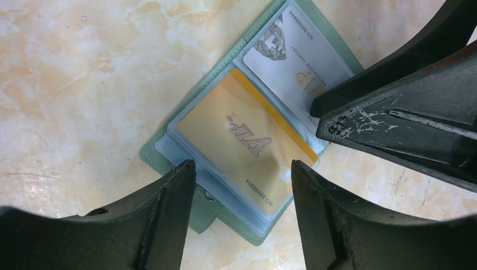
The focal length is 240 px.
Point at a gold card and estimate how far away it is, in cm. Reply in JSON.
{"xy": [234, 126], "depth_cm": 16.7}
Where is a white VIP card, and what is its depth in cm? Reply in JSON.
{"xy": [292, 58], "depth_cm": 17.8}
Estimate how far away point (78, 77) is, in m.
0.136
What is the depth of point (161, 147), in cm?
15.2
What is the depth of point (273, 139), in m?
0.177
